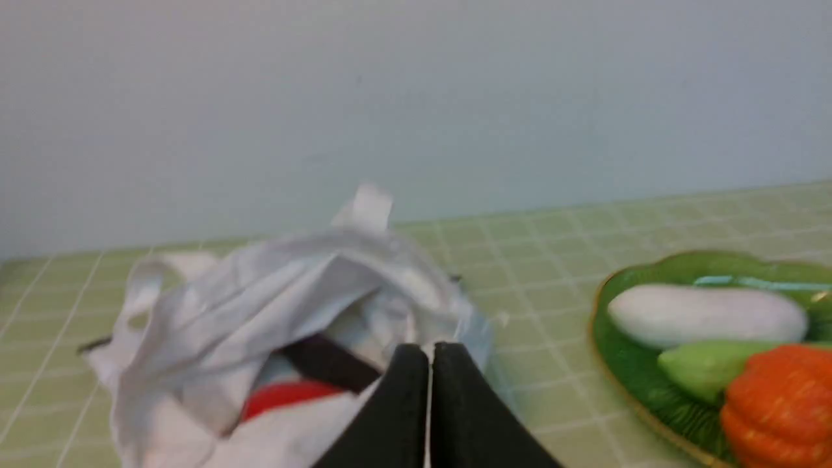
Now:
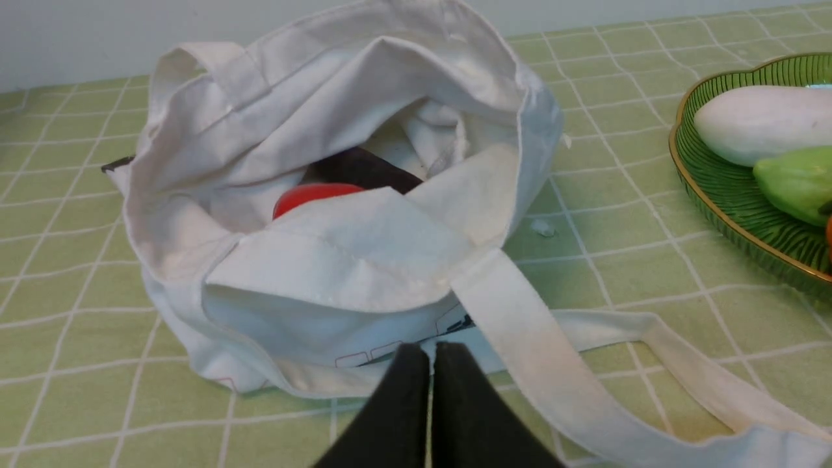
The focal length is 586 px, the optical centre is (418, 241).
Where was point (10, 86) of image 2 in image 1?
out of view
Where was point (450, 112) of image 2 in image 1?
[400, 303]
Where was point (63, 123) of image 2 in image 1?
[37, 297]
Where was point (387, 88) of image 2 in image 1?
[347, 282]
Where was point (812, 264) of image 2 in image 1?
[716, 443]
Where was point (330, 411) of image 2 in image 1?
out of view
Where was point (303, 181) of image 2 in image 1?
[267, 365]
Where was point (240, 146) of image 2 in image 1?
[212, 338]
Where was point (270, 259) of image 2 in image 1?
out of view
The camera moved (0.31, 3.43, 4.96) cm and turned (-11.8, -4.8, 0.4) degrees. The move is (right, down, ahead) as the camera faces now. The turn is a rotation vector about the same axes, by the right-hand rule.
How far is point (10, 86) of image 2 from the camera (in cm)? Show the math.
Match in image 1: out of view, so can't triangulate
Depth ~ 47.5 cm
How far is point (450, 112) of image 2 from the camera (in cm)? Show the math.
Match in image 1: (400, 303)
Lens distortion: small
Without the rotation = (400, 303) rotated by (11.8, 4.8, -0.4) degrees = (449, 182)
Shift in y = 182 - 112 = 70 px
Pixels from centre = 182 - 241 = -59 px
Depth = (focal length * move down - pixels from centre * move ahead) / shift = (586 * 3.43 - (-59) * 4.96) / 70 = (2009.98 - (-292.64)) / 70 = 2302.62 / 70 = 32.9 cm
